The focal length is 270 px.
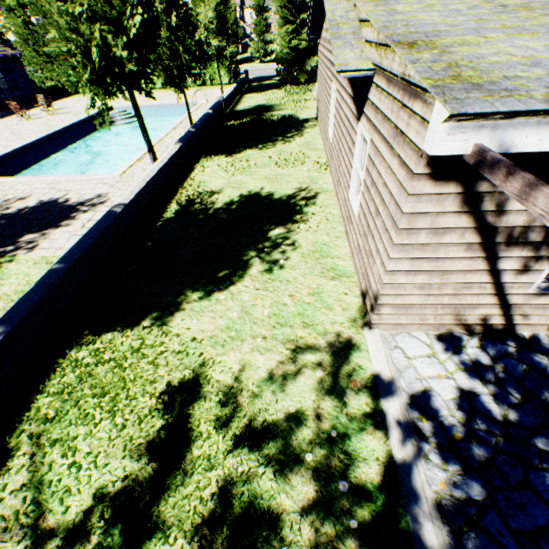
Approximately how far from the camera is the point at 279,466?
11.2 feet

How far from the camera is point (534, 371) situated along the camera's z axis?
4109mm

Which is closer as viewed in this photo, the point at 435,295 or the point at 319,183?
the point at 435,295

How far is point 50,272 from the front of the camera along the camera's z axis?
17.0 ft

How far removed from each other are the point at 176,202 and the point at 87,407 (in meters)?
6.41

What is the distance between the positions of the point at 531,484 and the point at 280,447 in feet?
9.54

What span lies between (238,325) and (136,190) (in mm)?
5464

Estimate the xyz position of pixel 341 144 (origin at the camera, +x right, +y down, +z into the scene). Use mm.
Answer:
(1814, -3501, 7395)

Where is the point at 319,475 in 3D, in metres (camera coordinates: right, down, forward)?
(0.54, 2.43, 3.32)

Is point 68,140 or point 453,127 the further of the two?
point 68,140

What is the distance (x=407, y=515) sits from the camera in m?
3.01

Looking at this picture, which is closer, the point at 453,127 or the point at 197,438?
the point at 453,127

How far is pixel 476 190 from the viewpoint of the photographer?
3.02 m

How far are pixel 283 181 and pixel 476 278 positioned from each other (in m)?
7.12

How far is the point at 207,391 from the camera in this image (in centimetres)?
416

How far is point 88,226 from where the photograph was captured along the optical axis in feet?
26.5

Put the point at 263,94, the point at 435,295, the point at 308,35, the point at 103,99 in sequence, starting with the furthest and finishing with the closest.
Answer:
the point at 263,94, the point at 308,35, the point at 103,99, the point at 435,295

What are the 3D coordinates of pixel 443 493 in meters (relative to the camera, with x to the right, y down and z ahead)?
(1.92, 2.50, 3.13)

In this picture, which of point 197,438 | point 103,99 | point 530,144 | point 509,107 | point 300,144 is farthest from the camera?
point 300,144

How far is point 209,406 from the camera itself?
13.1ft

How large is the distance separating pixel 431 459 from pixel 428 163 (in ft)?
11.4

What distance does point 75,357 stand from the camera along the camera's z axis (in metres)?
4.76

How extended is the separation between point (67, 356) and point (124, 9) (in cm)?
868
